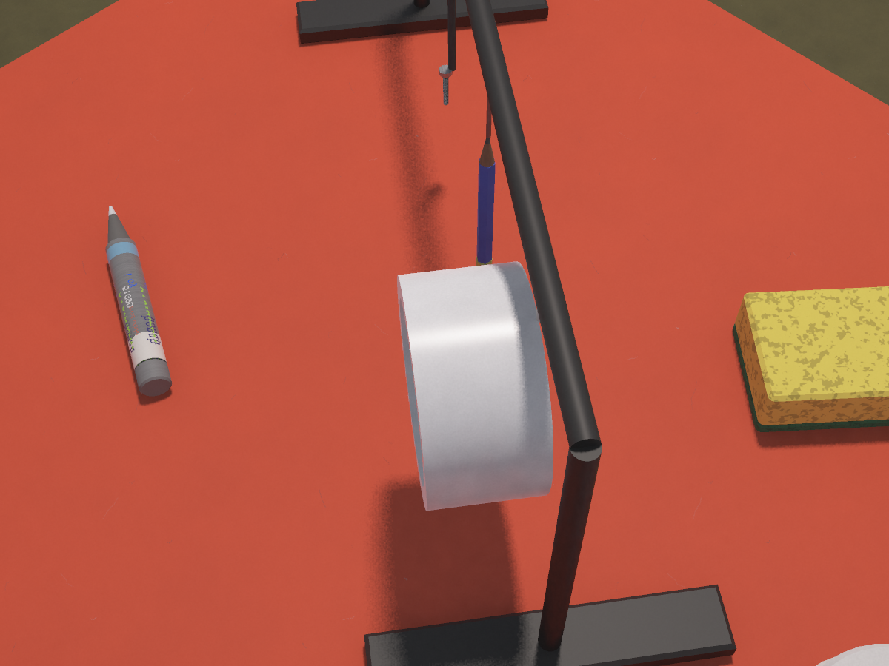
Q1. Along the optical axis, what's the offset from pixel (x=532, y=396) to the pencil seen at (x=485, y=205)? Report lengths in mm. Roughly is fine. Format: JSON
A1. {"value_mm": 113}

Q2. Give me the range from the camera to the marker seen at (x=136, y=311). Report lengths in mm. Roughly is fine. Format: JSON
A2. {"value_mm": 601}

Q3. How far apart are pixel (x=710, y=598) and the bolt seen at (x=445, y=74) in real space, point to point? Report lengths in mm. Roughly is fine. Format: JSON
A3. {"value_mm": 296}

Q4. Could you estimate how much farther the bolt seen at (x=445, y=74) is from the camera than pixel (x=486, y=187)? Report lengths in mm. Roughly is fine. Format: JSON
A4. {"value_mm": 88}

Q5. Is pixel (x=547, y=389) out past 800 millimetres from the camera? Format: JSON
A5. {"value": false}

Q6. How far off is pixel (x=641, y=317) from whoever took this picture? Report lengths in mm. Roughly is fine. Format: JSON
A6. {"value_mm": 616}

